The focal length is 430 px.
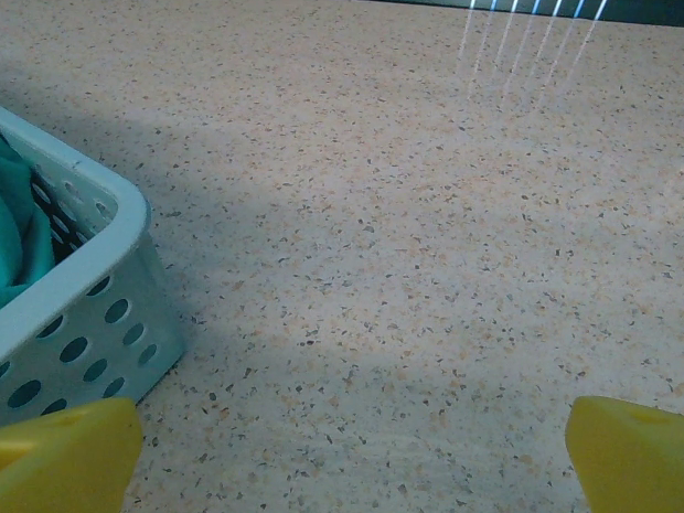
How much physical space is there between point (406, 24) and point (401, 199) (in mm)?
212

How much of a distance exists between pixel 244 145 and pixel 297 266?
0.321ft

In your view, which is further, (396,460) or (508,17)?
(508,17)

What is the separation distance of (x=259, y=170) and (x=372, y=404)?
14.5 cm

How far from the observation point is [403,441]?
15.6cm

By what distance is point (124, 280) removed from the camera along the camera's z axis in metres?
0.12

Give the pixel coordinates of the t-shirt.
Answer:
(13, 227)

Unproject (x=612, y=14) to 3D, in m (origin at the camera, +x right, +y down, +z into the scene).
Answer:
(0.238, -0.212, 0.375)

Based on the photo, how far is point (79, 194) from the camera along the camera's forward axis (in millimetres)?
139

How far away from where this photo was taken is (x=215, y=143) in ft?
0.85

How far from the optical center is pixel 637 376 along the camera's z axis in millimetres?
173

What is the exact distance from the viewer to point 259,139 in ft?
0.86

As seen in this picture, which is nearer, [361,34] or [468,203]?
[468,203]

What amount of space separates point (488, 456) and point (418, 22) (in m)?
0.35

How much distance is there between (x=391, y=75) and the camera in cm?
31.3

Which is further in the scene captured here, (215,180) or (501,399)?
(215,180)

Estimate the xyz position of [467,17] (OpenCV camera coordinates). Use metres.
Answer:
(0.110, -0.211, 0.377)

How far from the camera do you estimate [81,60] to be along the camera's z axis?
1.040ft
